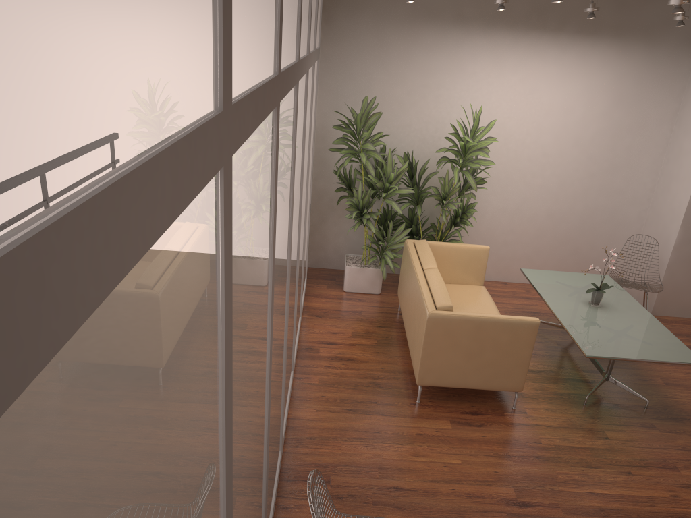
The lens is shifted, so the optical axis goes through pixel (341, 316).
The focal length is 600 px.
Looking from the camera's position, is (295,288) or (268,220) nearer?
(268,220)

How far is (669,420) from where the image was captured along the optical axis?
191 inches

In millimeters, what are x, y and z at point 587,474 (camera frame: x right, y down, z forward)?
(1711, 1097, 4141)

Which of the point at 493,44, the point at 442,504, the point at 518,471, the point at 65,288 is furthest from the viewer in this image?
the point at 493,44

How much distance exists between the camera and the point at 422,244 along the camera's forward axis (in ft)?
19.1

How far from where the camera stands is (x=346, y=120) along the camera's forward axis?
6.58 metres

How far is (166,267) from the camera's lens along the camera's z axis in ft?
2.58

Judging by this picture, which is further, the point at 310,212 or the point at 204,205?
the point at 310,212

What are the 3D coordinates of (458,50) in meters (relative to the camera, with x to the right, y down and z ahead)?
(1.24, -2.81, 6.27)

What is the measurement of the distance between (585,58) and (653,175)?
158cm

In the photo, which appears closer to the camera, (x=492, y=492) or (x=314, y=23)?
(x=492, y=492)

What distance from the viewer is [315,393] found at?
4.80 meters

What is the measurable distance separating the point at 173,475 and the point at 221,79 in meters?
0.67

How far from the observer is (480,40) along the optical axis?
20.5ft

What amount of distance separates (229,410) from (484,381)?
11.7 feet

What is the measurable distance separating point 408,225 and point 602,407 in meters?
2.86

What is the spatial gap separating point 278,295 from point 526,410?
2844 mm

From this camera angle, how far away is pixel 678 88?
6.44m

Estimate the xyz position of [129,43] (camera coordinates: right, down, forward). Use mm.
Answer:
(-210, -272, 593)

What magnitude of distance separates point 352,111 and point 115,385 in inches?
231

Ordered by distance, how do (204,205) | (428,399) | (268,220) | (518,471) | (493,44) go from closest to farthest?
(204,205), (268,220), (518,471), (428,399), (493,44)

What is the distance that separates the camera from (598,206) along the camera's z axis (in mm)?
6994

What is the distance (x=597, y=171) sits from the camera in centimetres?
682
